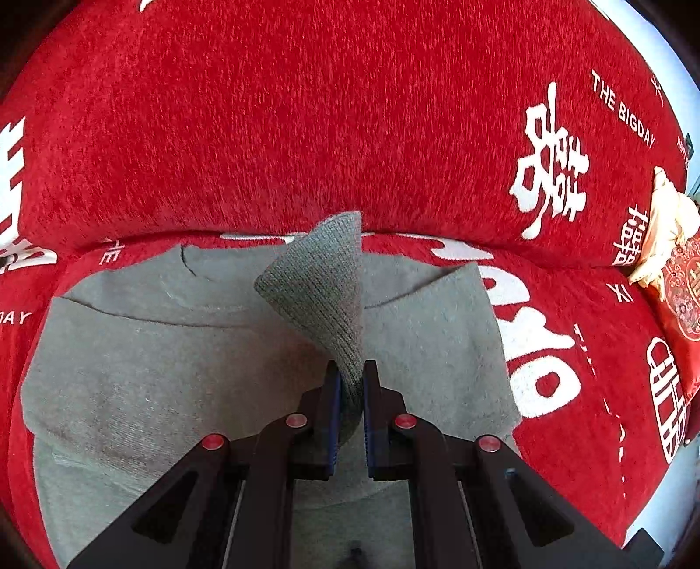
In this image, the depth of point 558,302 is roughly 29.9 centimeters.
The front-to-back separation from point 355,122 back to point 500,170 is 4.0 centimeters.
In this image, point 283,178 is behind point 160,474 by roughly 10.1 centimeters.
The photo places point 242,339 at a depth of 19.1 centimeters.
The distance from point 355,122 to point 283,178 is 7.9 centimeters.
